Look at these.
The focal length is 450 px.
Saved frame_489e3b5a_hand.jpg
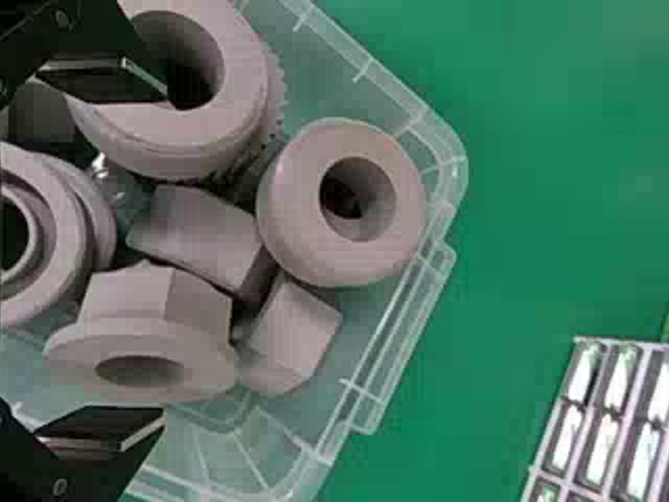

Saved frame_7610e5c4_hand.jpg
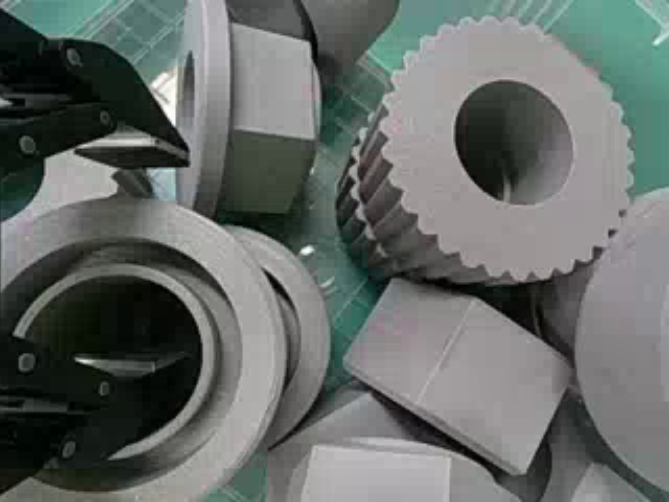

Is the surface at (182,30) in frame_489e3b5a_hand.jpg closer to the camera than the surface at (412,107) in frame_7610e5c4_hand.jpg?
no
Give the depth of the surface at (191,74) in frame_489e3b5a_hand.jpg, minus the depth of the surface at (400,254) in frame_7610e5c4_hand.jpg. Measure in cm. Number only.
9.8
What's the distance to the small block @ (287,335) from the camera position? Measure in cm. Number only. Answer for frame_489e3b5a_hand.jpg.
30.5
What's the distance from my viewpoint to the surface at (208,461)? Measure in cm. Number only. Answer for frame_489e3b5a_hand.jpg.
27.3
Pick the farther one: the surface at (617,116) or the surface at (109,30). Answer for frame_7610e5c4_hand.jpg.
surface at (109,30)
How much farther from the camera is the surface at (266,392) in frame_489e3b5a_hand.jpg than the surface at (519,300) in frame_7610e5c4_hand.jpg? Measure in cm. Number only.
12.1
